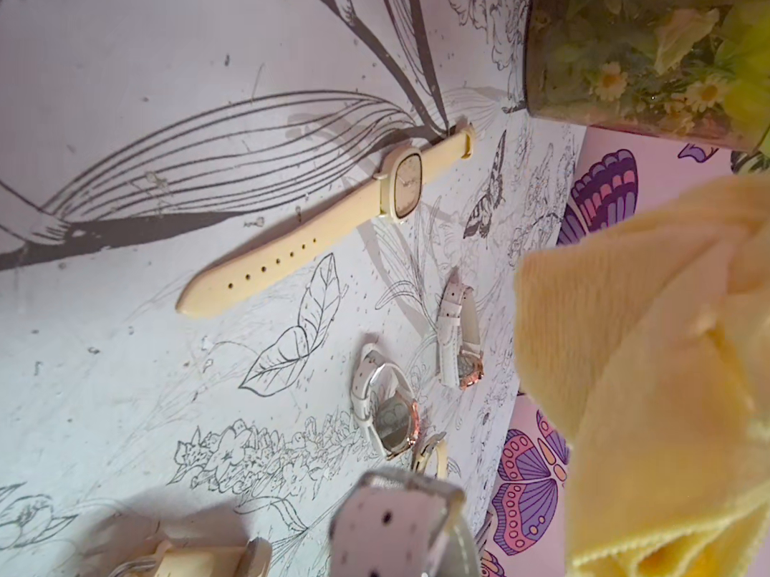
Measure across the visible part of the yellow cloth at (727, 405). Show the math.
Actual size ≈ 9.2 cm
Endpoints: (679, 197), (759, 543)
Apparent size = √((759 − 679)² + (543 − 197)²) = 355 px
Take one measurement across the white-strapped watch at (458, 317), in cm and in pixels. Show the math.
Actual size ≈ 8.1 cm
Endpoints: (456, 275), (462, 388)
Apparent size = √((462 − 456)² + (388 − 275)²) = 113 px
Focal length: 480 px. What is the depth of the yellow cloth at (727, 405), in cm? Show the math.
Depth = focal length × actual size ÷ apparent size = 480 × 9.2 ÷ 355 = 12.4 cm
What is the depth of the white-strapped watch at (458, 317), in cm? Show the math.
Depth = focal length × actual size ÷ apparent size = 480 × 8.1 ÷ 113 = 34.4 cm
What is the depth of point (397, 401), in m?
0.286
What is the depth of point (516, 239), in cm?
49.1
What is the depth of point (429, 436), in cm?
39.5
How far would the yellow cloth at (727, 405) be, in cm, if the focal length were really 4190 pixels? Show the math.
Depth = focal length × actual size ÷ apparent size = 4190 × 9.2 ÷ 355 = 108.6 cm
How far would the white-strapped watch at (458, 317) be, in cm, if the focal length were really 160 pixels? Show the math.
Depth = focal length × actual size ÷ apparent size = 160 × 8.1 ÷ 113 = 11.5 cm
